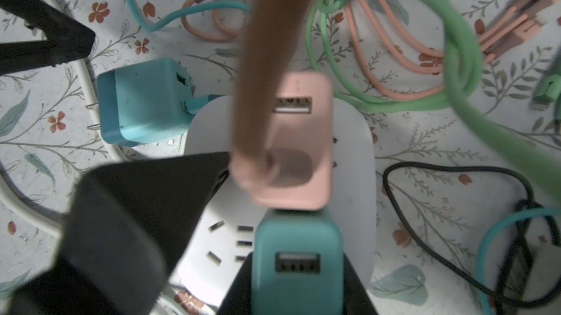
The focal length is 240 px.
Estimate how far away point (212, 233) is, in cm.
11.5
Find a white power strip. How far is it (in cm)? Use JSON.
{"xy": [353, 150], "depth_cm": 11.5}
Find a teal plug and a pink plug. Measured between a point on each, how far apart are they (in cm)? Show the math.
Teal plug: pixel (296, 242), depth ≈ 6.8 cm
Pink plug: pixel (301, 143), depth ≈ 7.1 cm
Gap in the image plane ≈ 2.6 cm
Depth gap = 7.1 - 6.8 = 0.3 cm
Distance = √(gap in the image plane² + depth gap²) = √(2.6² + 0.3²) = 2.6 cm
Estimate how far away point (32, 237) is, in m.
0.154
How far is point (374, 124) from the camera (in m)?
0.147
